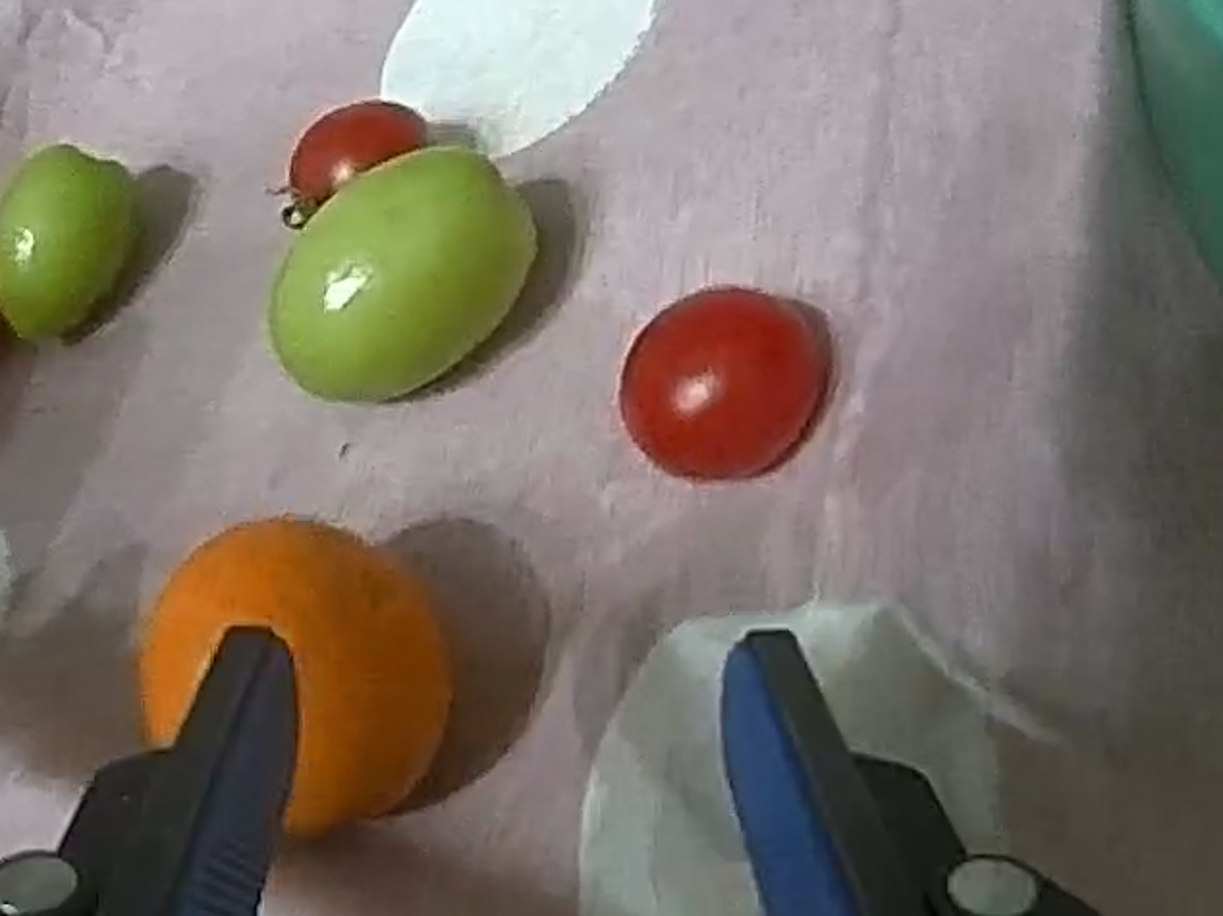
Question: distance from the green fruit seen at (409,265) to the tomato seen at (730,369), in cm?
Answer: 5.8 cm or so.

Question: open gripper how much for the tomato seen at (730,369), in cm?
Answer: About 3.1 cm, judging by the image.

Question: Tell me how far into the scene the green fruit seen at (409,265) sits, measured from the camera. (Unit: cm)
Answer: Close to 19.7 cm.

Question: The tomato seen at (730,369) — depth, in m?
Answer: The camera is 0.169 m from the tomato seen at (730,369).

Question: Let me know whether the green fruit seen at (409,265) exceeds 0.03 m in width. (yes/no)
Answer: yes

